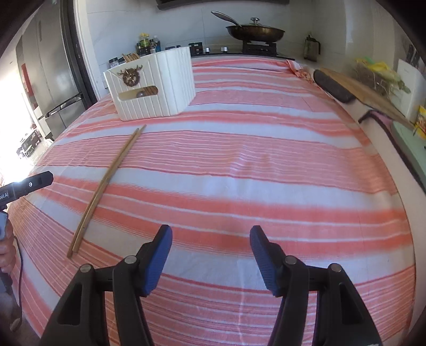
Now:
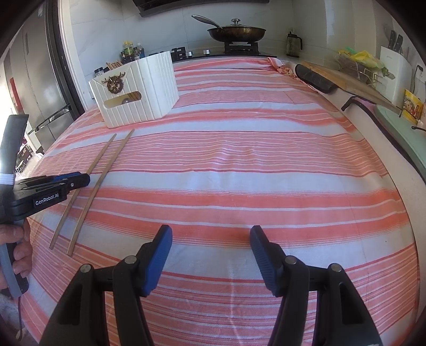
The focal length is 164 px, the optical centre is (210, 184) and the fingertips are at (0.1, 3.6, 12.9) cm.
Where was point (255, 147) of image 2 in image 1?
[273, 155]
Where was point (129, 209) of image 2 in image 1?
[140, 209]
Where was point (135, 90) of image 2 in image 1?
[152, 84]
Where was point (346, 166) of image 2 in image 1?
[359, 182]
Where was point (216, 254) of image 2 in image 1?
[229, 263]
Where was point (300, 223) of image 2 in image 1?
[311, 237]
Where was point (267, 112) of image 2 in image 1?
[285, 118]
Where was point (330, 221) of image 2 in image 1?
[340, 237]
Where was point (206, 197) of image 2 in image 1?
[222, 204]
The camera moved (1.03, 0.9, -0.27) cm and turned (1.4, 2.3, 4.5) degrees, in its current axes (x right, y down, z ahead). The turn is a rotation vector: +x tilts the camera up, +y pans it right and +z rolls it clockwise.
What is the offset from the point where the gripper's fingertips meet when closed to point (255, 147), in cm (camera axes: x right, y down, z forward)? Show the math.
Same point in image 1: (273, 155)
Lens distortion: small
With the camera's turn undone = (273, 155) rotated by (-1.4, -2.3, -4.5) degrees = (263, 155)
Shift in x = 263 - 255 = 8 px, too small to triangulate
Depth ≈ 19.5 cm
Right of the camera ≈ 5.7 cm
Down from the camera ≈ -4.6 cm
From the fingertips = (right, down, depth) - fingertips = (5.7, -4.6, 19.5) - (0.1, 3.6, 12.9) = (5.6, -8.2, 6.6) cm
If I closed now, would that point be between the fingertips? no
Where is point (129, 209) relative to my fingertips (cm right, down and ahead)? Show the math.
Same point in image 1: (140, 209)
Lens distortion: small
With the camera's turn undone = (140, 209) rotated by (-1.4, -2.3, -4.5) degrees = (134, 219)
Shift in y = 219 - 209 = 10 px
Pixels from centre = 219 - 184 = 35 px
Depth = (focal length × move down - pixels from centre × move ahead) / shift = (164 × 0.9 - 35 × (-0.27)) / 10 = (147.6 - (-9.45)) / 10 = 157.05 / 10 = 15.7 cm
Right of the camera ≈ -8.6 cm
Down from the camera ≈ 2.6 cm
From the fingertips = (right, down, depth) - fingertips = (-8.6, 2.6, 15.7) - (0.1, 3.6, 12.9) = (-8.7, -1.0, 2.8) cm
If I closed now, would that point be between the fingertips? no
